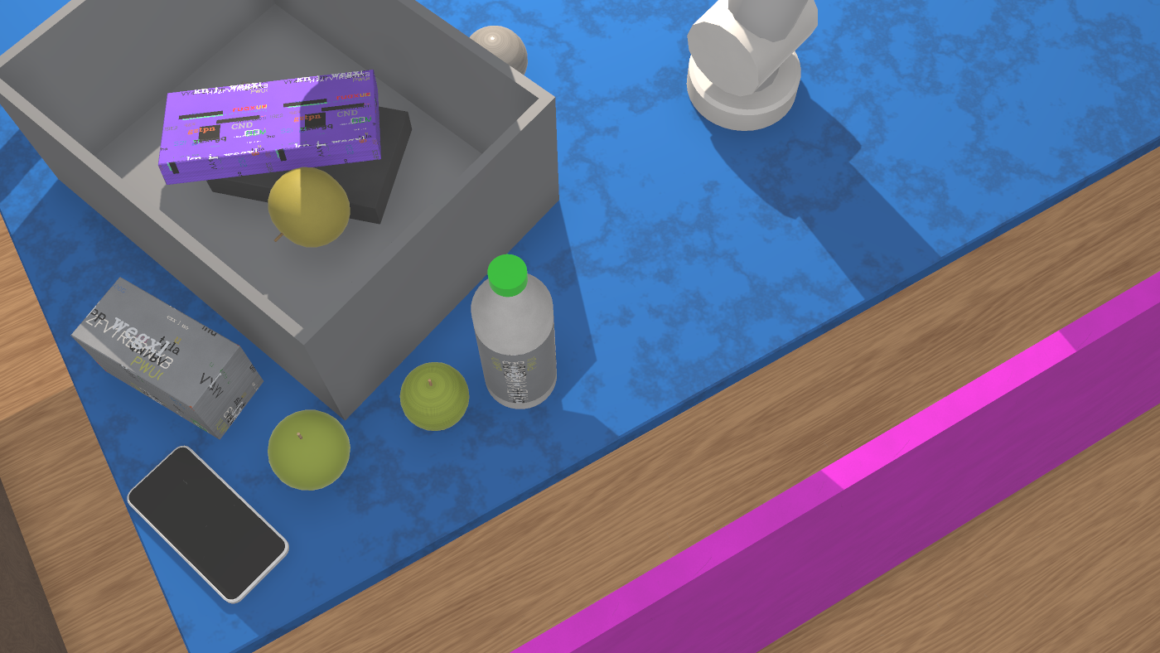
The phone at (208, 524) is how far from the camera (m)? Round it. 1.00
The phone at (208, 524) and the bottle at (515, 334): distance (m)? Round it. 0.33
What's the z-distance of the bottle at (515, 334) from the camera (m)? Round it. 0.92
